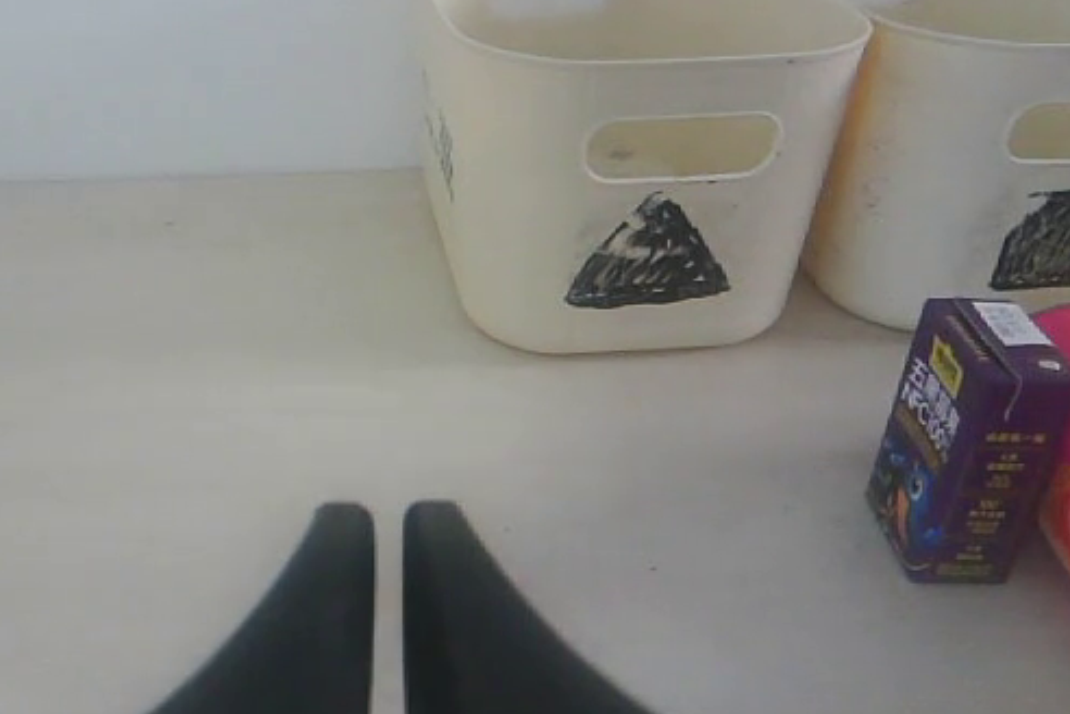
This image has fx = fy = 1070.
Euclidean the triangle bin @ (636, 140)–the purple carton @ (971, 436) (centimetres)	21.2
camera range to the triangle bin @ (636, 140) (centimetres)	49.6
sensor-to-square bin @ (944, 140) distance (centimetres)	45.7
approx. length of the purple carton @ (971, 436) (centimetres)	9.8
